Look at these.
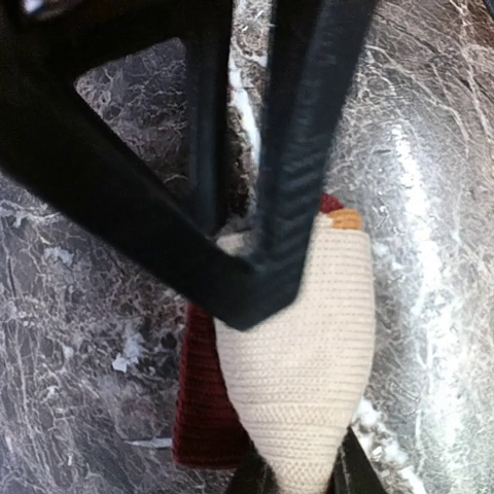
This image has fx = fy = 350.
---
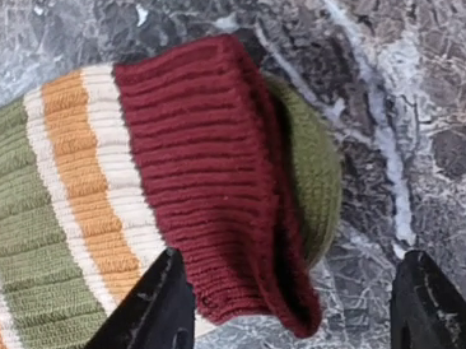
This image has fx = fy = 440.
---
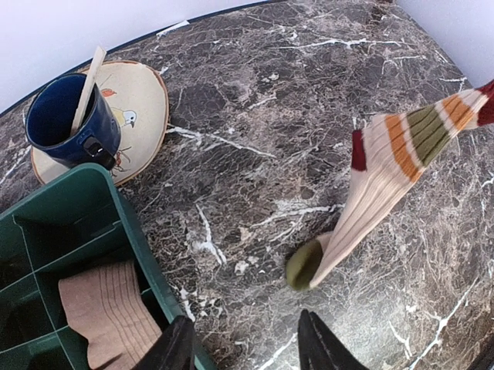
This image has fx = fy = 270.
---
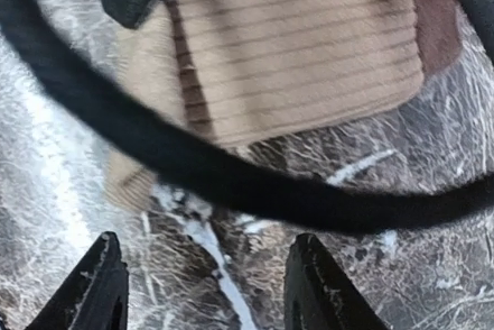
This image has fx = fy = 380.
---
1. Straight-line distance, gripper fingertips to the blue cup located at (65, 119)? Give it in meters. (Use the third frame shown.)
Estimated at 0.298 m.
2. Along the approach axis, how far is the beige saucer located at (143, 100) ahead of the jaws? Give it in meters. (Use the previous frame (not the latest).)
0.266 m ahead.
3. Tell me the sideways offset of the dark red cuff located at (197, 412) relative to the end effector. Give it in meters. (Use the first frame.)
Best guess: 0.028 m left.
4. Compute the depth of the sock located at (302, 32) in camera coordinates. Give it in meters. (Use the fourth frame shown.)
Estimated at 0.137 m.
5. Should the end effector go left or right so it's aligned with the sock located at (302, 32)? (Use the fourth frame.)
Confirmed: right.
